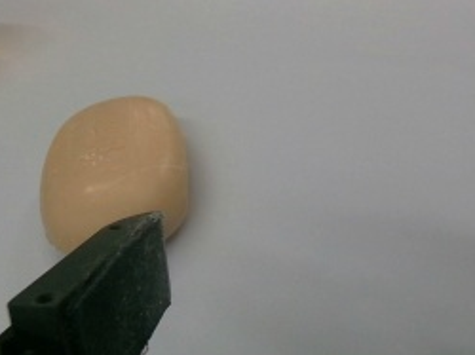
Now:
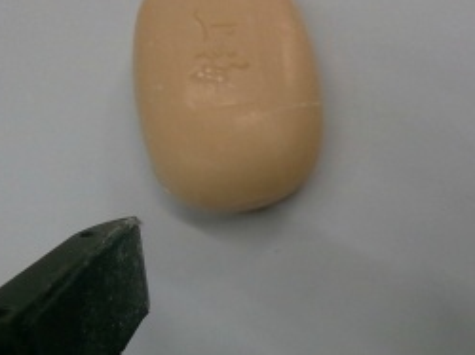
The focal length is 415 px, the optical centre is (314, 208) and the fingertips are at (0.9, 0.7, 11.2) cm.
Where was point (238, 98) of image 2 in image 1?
[112, 167]
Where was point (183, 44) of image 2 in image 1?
[78, 143]
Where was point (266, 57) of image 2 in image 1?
[138, 140]
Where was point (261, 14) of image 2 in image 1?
[140, 114]
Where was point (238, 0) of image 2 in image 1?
[125, 109]
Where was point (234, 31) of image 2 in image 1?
[118, 130]
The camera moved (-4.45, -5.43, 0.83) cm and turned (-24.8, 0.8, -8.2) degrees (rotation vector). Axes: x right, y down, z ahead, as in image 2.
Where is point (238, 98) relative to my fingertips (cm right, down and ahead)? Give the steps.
Same point in image 1: (112, 167)
Lens distortion: small
Without the rotation = (112, 167) rotated by (24.8, -0.8, 8.2) degrees = (93, -74)
Parallax in y = -74 - 98 = -172 px
Pixels from centre = -74 - 208 = -282 px
Depth = (focal length * move down - pixels from centre * move ahead) / parallax = (415 * (-5.43) - (-282) * 0.83) / (-172) = (-2253.45 - (-234.06)) / (-172) = -2019.39 / (-172) = 11.7 cm
Right of the camera = (x - centre x) * depth / focal length = (238 - 314) * 11.7 / 415 = -2.1 cm
Down from the camera = (y - centre y) * depth / focal length = (98 - 208) * 11.7 / 415 = -3.1 cm
From the fingertips = (right, down, depth) - fingertips = (-2.1, -3.1, 11.7) - (0.9, 0.7, 11.2) = (-3.0, -3.8, 0.5) cm
Between the fingers? no
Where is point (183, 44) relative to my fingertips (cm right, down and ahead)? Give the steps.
Same point in image 1: (78, 143)
Lens distortion: small
Without the rotation = (78, 143) rotated by (24.8, -0.8, 8.2) degrees = (48, -115)
Parallax in y = -115 - 44 = -159 px
Pixels from centre = -115 - 208 = -323 px
Depth = (focal length * move down - pixels from centre * move ahead) / parallax = (415 * (-5.43) - (-323) * 0.83) / (-159) = (-2253.45 - (-268.09)) / (-159) = -1985.36 / (-159) = 12.5 cm
Right of the camera = (x - centre x) * depth / focal length = (183 - 314) * 12.5 / 415 = -3.9 cm
Down from the camera = (y - centre y) * depth / focal length = (44 - 208) * 12.5 / 415 = -4.9 cm
From the fingertips = (right, down, depth) - fingertips = (-3.9, -4.9, 12.5) - (0.9, 0.7, 11.2) = (-4.8, -5.6, 1.3) cm
Between the fingers? no
